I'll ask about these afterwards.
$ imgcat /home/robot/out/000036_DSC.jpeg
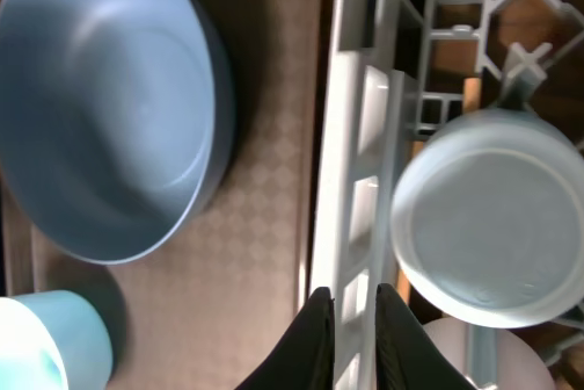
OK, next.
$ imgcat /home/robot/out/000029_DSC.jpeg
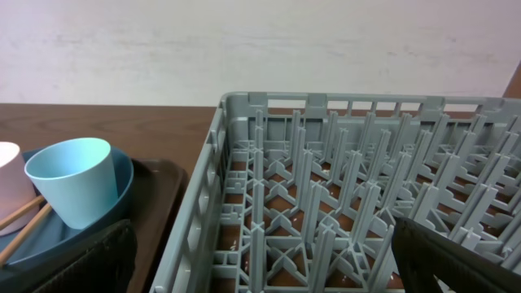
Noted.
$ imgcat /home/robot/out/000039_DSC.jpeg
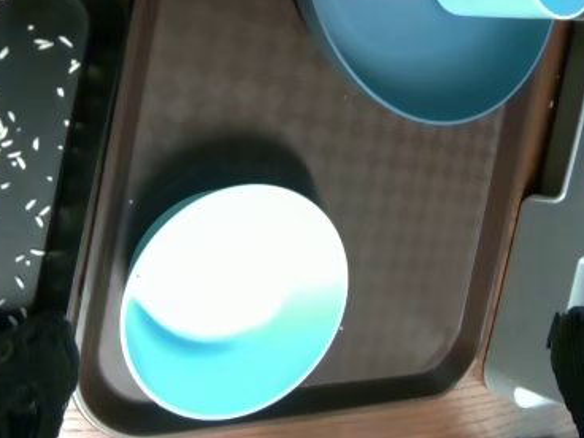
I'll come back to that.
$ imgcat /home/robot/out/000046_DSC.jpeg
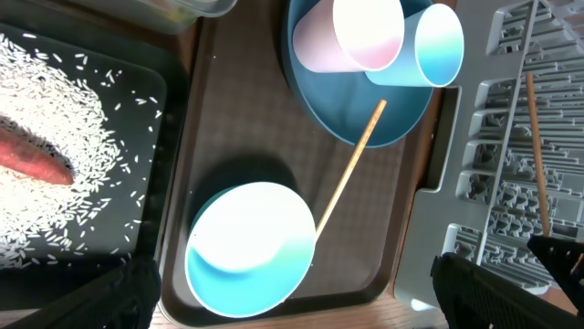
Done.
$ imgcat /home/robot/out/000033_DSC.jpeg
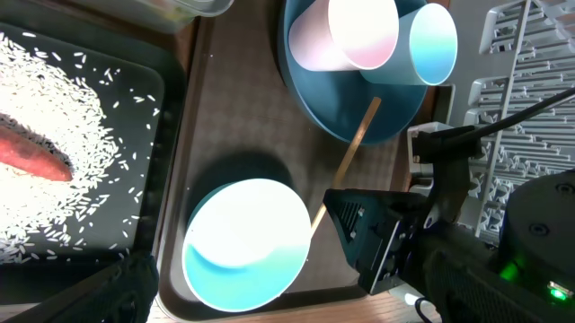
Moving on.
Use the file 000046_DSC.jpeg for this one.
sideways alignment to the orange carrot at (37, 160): 6.7 inches left
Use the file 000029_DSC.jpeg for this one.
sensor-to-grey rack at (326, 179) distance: 15.1 inches
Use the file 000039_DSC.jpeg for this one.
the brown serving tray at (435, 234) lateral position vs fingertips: 3.6 inches right
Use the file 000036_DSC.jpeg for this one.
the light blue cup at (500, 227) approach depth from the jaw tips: 0.5 inches
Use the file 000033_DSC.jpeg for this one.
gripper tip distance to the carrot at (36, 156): 7.9 inches
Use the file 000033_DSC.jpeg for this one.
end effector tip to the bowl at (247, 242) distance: 8.3 inches
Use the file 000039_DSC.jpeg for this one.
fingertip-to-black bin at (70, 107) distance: 7.7 inches
